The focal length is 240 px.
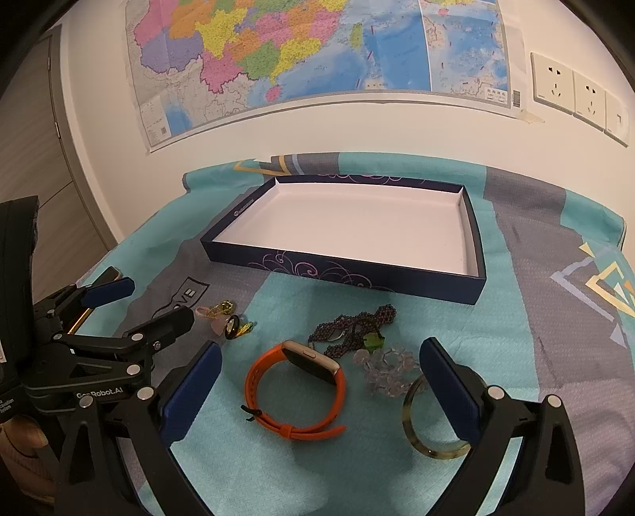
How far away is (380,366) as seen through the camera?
0.505ft

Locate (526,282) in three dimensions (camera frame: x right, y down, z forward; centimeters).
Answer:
(20.7, 0.8, 17.7)

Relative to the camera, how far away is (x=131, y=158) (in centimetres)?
61.8

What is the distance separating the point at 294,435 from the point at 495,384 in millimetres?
137

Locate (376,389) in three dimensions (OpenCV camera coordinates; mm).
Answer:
(37, 75, 143)

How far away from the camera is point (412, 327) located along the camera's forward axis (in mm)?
174

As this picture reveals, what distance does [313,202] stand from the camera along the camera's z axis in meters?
0.344

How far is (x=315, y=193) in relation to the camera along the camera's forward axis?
36.5cm

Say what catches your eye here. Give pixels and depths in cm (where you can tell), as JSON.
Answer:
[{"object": "dark beaded necklace", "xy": [353, 327]}, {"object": "shallow dark-blue box", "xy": [345, 273], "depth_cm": 20.9}, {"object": "green-yellow bangle", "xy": [412, 420]}, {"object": "green charm", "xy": [216, 310], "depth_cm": 21.4}, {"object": "black round pendant", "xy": [234, 327], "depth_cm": 19.0}, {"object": "orange watch", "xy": [293, 389], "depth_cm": 15.3}]

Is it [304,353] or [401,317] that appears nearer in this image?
[304,353]

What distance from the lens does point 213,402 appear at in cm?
14.9

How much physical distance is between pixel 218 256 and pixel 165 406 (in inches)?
9.04

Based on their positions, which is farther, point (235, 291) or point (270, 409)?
point (235, 291)

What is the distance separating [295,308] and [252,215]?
0.192 metres

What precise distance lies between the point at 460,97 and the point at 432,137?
9.0 cm

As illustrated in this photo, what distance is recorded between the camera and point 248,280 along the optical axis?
0.245 metres

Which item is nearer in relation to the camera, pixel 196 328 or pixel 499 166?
pixel 196 328

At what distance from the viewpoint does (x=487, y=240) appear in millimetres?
230
